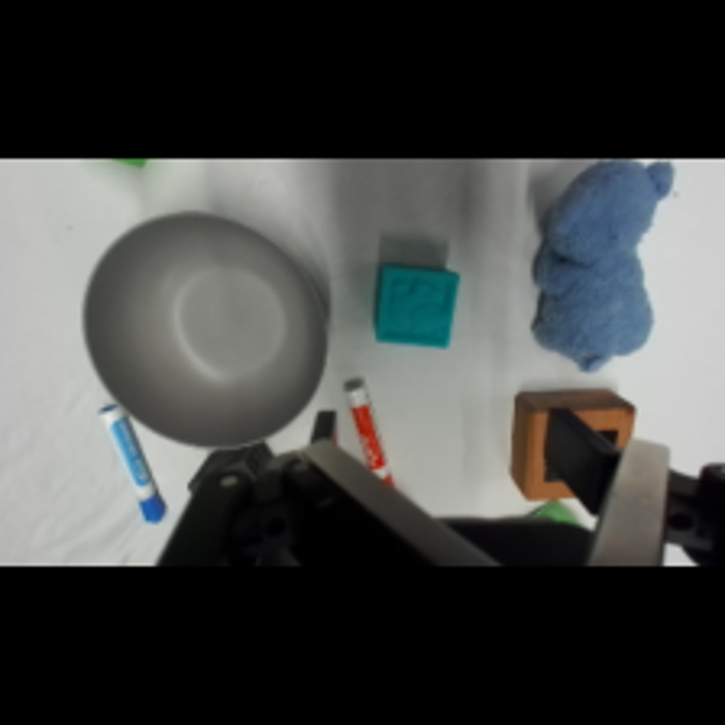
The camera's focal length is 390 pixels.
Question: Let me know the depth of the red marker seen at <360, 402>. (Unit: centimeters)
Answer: 35

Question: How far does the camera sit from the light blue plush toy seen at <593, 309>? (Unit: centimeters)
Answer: 29

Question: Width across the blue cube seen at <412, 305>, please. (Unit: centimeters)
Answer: 5

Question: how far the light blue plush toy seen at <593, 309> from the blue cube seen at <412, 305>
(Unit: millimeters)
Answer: 137

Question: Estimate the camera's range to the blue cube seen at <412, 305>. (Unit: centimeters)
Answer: 29

